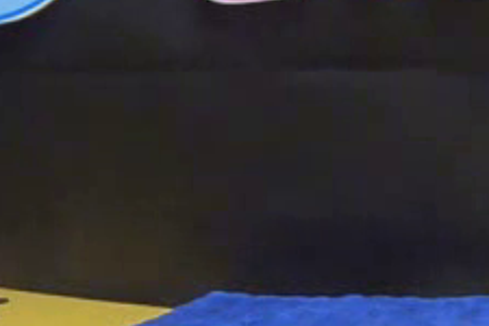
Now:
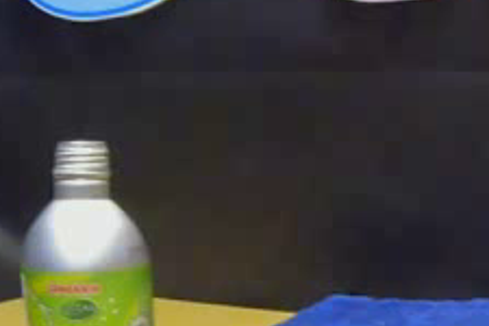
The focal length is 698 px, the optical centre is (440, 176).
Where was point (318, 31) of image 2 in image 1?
[187, 32]
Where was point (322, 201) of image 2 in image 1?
[197, 201]
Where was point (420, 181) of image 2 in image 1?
[287, 180]
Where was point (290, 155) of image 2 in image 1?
[165, 156]
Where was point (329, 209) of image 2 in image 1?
[203, 209]
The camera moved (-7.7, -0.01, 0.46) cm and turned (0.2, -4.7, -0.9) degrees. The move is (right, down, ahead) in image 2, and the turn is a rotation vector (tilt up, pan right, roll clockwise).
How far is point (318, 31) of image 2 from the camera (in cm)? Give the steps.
In image 1: (187, 32)
Lens distortion: too large to triangulate
Estimated depth ≈ 68.7 cm
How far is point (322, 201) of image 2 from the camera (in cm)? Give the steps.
In image 1: (197, 201)
Lens distortion: too large to triangulate
Estimated depth ≈ 73.3 cm
